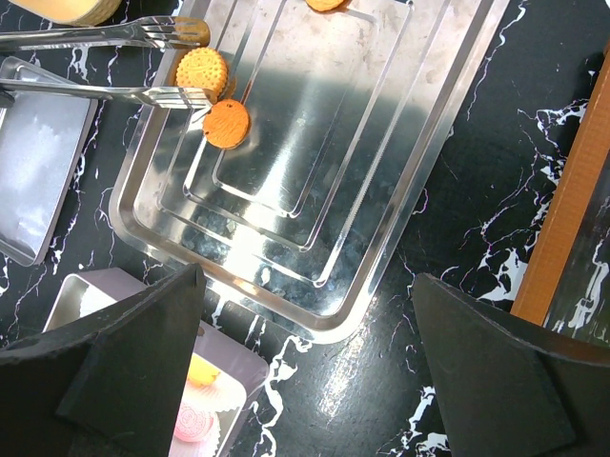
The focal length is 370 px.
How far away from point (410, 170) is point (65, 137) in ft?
1.116

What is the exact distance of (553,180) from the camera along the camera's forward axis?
273 millimetres

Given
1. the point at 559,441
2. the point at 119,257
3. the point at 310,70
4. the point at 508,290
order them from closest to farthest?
the point at 559,441 < the point at 508,290 < the point at 310,70 < the point at 119,257

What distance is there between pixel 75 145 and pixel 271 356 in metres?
0.285

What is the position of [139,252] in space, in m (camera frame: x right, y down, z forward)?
(-0.163, 0.020, 0.358)

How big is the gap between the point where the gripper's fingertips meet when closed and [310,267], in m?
0.169

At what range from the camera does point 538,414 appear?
0.066 meters

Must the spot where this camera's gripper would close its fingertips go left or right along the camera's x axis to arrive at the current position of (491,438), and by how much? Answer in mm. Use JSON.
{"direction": "right", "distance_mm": 43}

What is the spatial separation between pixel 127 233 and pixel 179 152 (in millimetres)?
91

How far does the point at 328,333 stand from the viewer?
30.4cm

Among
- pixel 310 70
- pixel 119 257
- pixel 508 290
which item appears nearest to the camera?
pixel 508 290

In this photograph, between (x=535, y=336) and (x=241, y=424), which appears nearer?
(x=535, y=336)

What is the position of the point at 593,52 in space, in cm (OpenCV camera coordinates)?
(20.5, -12.9, 26.6)

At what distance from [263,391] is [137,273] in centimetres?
16.4

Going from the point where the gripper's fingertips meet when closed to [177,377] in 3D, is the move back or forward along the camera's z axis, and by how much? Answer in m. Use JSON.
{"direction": "back", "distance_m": 0.028}

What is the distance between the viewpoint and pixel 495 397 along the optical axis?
0.082 meters

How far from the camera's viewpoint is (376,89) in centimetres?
30.2

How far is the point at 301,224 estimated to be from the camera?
31.9 centimetres

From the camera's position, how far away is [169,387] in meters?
0.114

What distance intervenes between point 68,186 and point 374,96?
31.2cm

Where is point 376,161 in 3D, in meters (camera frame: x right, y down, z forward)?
(0.055, -0.058, 0.303)

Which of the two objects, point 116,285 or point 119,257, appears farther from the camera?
point 119,257

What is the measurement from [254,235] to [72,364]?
26.2 centimetres

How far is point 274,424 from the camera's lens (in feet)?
1.076

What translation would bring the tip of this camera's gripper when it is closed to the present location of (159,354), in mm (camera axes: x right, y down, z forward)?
(-41, 16, -42)

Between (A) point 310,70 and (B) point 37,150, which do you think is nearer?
(A) point 310,70

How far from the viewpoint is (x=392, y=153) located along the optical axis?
0.300 meters
